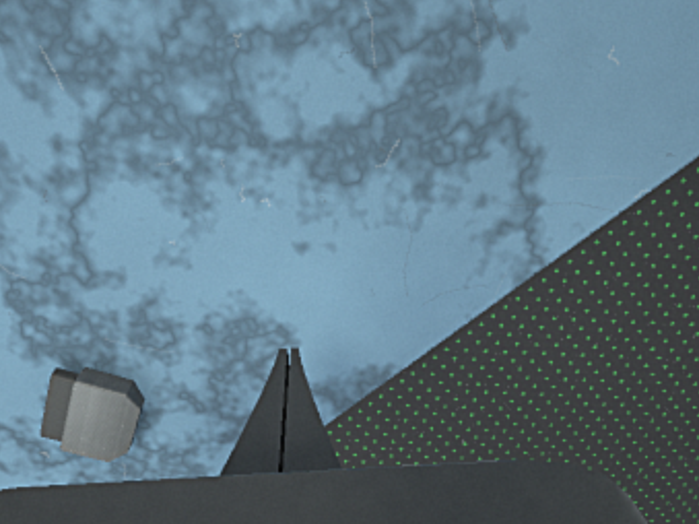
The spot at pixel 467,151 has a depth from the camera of 17.2 cm.
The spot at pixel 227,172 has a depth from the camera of 16.9 cm.
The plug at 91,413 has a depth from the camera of 18.8 cm.
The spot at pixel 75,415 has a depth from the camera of 18.8 cm.
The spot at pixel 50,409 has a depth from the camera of 18.9 cm.
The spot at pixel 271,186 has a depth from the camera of 17.2 cm.
